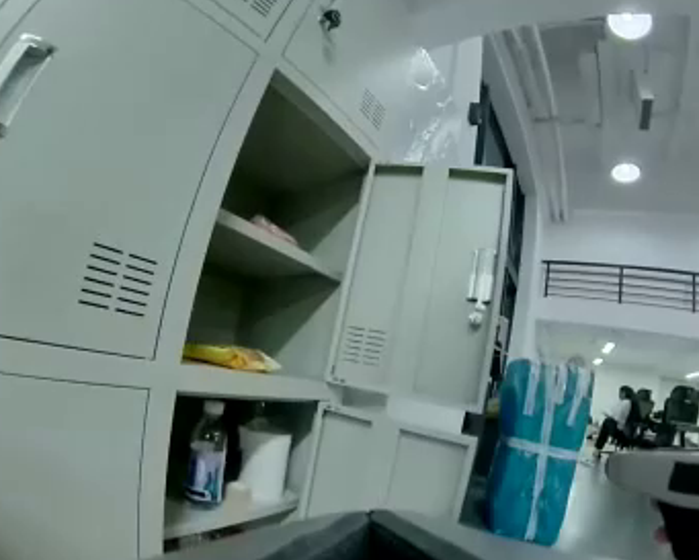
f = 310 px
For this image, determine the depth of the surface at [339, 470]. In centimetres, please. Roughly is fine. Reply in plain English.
Close to 43 centimetres.
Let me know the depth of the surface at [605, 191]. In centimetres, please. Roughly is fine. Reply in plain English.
Somewhere near 516 centimetres.
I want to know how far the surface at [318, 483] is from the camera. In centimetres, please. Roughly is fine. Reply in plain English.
It's 44 centimetres away.
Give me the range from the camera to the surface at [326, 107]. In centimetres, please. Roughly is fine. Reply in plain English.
Estimated at 50 centimetres.
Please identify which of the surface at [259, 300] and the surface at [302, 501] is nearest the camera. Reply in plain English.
The surface at [302, 501] is closest.
